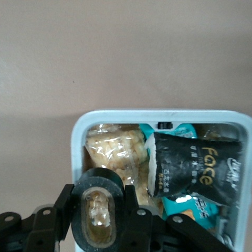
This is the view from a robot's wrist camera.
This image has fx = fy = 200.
depth of the wrapper at (x=199, y=168)
a. 0.270 meters b. 0.162 meters c. 0.749 meters d. 0.450 meters
b
How long is the wrapper at (x=199, y=168) in reality?
a. 0.028 meters b. 0.128 meters c. 0.077 meters d. 0.046 meters
c
Do you know how wide the wrapper at (x=199, y=168) is?
a. 0.047 meters b. 0.070 meters
a
